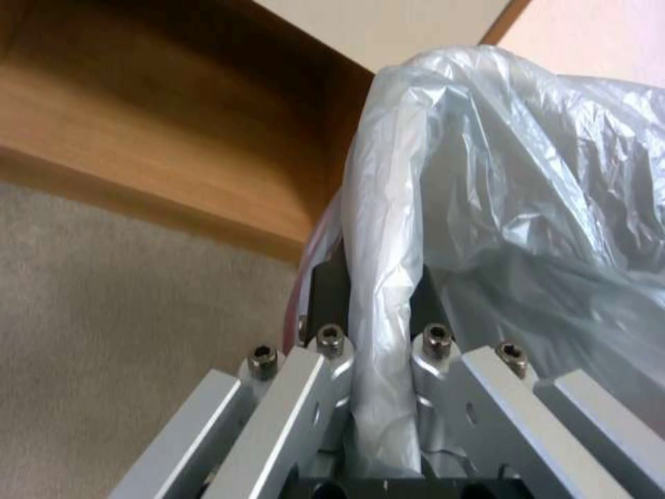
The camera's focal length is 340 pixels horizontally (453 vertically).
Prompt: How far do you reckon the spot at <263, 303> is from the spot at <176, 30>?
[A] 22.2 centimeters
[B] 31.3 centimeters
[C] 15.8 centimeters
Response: B

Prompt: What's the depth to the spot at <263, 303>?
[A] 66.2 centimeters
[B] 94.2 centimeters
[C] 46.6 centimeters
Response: C

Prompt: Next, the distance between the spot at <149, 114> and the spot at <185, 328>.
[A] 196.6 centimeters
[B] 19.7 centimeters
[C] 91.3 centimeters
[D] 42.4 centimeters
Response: B

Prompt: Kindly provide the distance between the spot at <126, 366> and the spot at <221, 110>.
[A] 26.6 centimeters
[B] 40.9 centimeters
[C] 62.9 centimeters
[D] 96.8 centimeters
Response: A

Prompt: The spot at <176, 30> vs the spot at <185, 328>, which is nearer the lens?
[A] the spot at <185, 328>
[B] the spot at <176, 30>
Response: A

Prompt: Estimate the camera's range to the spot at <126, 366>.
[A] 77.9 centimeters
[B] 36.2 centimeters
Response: B

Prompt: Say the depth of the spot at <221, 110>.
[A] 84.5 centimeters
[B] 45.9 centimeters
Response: B

